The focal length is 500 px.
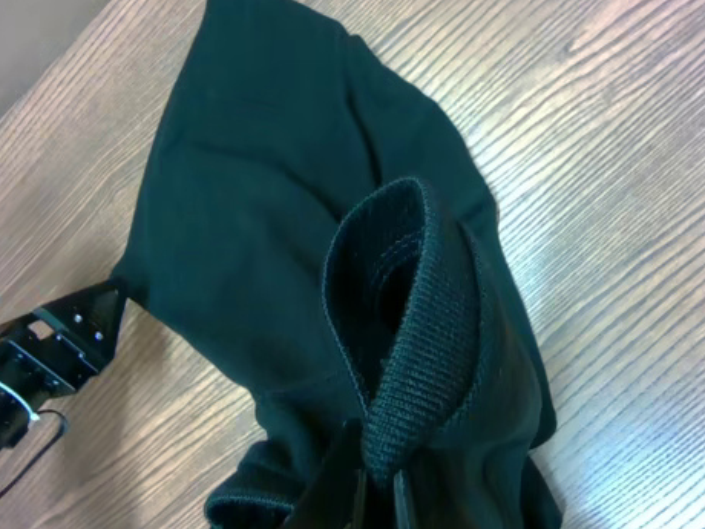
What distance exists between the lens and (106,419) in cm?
50.0

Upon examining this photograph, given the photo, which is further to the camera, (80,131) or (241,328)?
(80,131)

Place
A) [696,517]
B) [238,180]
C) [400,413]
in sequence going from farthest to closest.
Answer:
1. [238,180]
2. [696,517]
3. [400,413]

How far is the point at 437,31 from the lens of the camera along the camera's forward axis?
435 mm

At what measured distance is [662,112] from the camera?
37.8 cm

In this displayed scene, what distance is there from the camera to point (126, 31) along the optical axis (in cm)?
53.2

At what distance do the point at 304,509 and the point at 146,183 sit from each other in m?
0.492

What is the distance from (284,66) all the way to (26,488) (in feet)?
1.621

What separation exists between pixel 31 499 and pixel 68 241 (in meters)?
0.264

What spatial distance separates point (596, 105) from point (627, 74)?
34 millimetres

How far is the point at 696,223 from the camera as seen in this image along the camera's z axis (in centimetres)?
36.5

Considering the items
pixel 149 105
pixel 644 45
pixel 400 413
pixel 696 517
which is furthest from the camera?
pixel 149 105

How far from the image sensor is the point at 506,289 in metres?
0.399

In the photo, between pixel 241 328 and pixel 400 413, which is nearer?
pixel 400 413

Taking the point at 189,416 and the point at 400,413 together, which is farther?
the point at 189,416

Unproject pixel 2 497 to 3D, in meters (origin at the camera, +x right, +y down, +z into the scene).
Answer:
(-0.359, 0.240, 0.527)

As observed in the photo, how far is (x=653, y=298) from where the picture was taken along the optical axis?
1.214ft

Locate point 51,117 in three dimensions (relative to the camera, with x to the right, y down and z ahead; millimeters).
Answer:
(-324, -159, 550)

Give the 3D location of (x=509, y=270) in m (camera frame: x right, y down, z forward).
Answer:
(0.130, 0.005, 0.402)

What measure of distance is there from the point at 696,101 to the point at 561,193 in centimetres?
12.3

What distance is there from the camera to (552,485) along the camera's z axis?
0.381 metres

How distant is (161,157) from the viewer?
1.617 ft

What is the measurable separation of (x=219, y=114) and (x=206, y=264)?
0.472 feet
